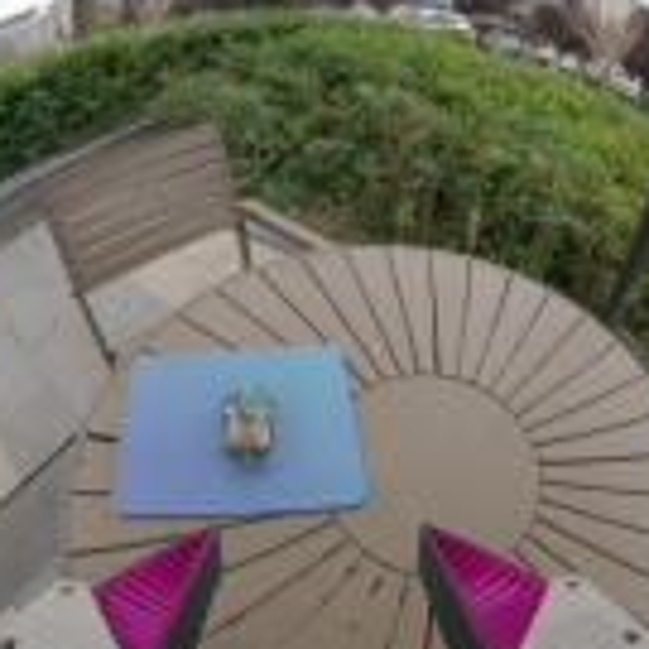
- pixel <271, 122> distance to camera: 88.5 in.
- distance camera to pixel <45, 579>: 34.5 in.
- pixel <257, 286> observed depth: 24.5 in.
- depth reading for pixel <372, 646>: 10.9 in.
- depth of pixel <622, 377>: 20.1 in.
